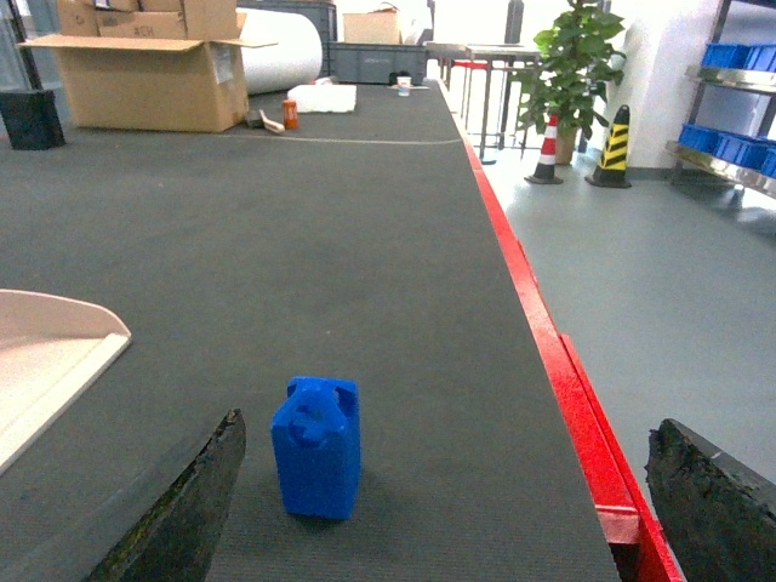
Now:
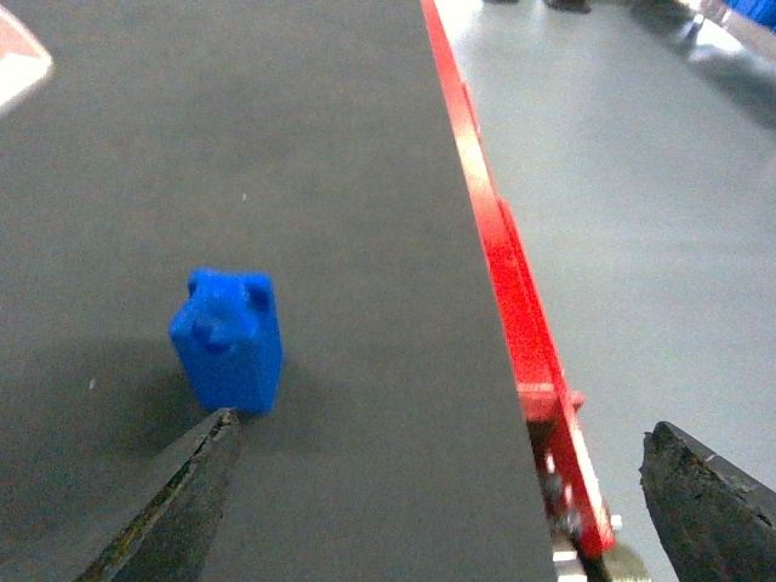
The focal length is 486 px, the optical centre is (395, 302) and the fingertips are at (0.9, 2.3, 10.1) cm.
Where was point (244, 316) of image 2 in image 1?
[334, 413]
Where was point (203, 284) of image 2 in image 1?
[301, 384]
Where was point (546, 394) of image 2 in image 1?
[626, 514]
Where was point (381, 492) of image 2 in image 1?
out of view
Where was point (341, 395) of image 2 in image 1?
[416, 506]
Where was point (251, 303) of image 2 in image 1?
[341, 403]
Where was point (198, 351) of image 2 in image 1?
[292, 446]
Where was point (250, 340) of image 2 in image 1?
[338, 435]
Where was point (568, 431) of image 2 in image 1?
[658, 557]
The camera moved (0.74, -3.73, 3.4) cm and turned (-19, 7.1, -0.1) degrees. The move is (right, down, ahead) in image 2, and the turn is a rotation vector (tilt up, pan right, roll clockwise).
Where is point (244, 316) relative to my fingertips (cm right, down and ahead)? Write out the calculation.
In image 1: (334, 413)
Lens distortion: small
With the camera's turn undone = (334, 413) rotated by (19, -7.1, 0.1) degrees = (273, 250)
Shift in y = 250 − 316 = -66 px
Pixels from centre = 250 − 302 = -52 px
Depth = (focal length × move down − pixels from centre × move ahead) ÷ shift = (486 × (-3.73) − (-52) × 3.4) ÷ (-66) = (-1812.78 − (-176.8)) ÷ (-66) = -1635.98 ÷ (-66) = 24.8 cm
Right of the camera = (x − centre x) × depth ÷ focal length = (244 − 395) × 24.8 ÷ 486 = -7.7 cm
Down from the camera = (y − centre y) × depth ÷ focal length = (316 − 302) × 24.8 ÷ 486 = 0.7 cm
Offset = (right, down, depth) − fingertips = (-7.7, 0.7, 24.8) − (0.9, 2.3, 10.1) = (-8.6, -1.6, 14.7) cm
Would the fingertips close on that exact spot? no
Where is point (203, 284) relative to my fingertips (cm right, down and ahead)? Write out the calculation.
In image 1: (301, 384)
Lens distortion: small
With the camera's turn undone = (301, 384) rotated by (19, -7.1, 0.1) degrees = (236, 221)
Shift in y = 221 − 284 = -63 px
Pixels from centre = 221 − 302 = -81 px
Depth = (focal length × move down − pixels from centre × move ahead) ÷ shift = (486 × (-3.73) − (-81) × 3.4) ÷ (-63) = (-1812.78 − (-275.4)) ÷ (-63) = -1537.38 ÷ (-63) = 24.4 cm
Right of the camera = (x − centre x) × depth ÷ focal length = (203 − 395) × 24.4 ÷ 486 = -9.6 cm
Down from the camera = (y − centre y) × depth ÷ focal length = (284 − 302) × 24.4 ÷ 486 = -0.9 cm
Offset = (right, down, depth) − fingertips = (-9.6, -0.9, 24.4) − (0.9, 2.3, 10.1) = (-10.5, -3.2, 14.3) cm
Would the fingertips close on that exact spot? no
